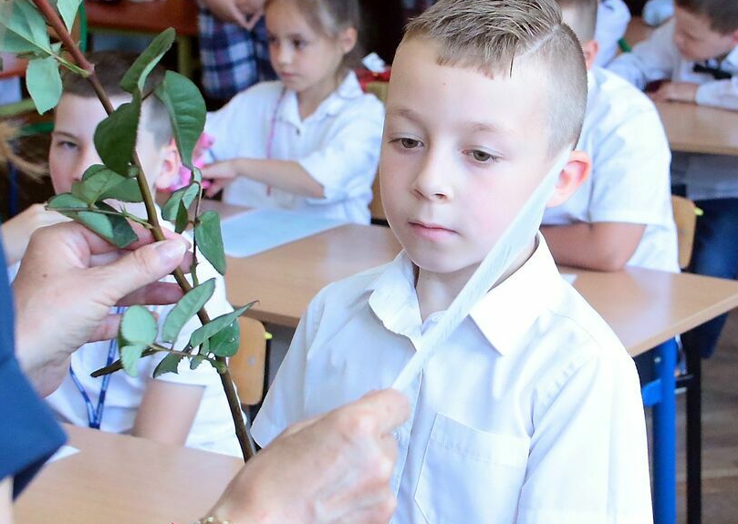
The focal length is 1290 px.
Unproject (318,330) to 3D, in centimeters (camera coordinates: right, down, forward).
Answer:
(-5, 7, 138)

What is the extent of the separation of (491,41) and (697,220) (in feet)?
7.89

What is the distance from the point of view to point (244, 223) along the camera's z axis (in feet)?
9.71

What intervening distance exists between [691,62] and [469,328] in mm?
3092

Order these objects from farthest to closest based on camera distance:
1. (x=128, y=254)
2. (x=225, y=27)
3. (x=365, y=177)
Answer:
(x=225, y=27) → (x=365, y=177) → (x=128, y=254)

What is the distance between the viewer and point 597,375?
1.21 meters

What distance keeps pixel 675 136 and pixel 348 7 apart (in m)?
0.94

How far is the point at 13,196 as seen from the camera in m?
5.08

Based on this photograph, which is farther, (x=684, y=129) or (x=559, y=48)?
(x=684, y=129)

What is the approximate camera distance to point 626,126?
8.74 ft

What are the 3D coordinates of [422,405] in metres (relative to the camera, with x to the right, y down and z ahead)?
(0.05, 0.14, 1.28)

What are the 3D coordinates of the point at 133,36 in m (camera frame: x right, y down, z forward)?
(-1.03, -0.98, 5.64)

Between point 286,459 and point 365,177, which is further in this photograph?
point 365,177

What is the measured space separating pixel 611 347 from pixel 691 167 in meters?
2.56

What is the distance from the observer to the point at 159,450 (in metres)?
1.72

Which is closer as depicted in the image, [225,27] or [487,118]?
[487,118]

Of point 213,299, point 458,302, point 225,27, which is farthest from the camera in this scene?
point 225,27

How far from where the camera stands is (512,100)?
4.08 ft

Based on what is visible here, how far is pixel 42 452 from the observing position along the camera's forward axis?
62cm

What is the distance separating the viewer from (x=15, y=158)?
100cm

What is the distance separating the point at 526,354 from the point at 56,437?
69 centimetres

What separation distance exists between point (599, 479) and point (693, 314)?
3.70ft

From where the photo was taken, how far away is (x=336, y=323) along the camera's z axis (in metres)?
1.37
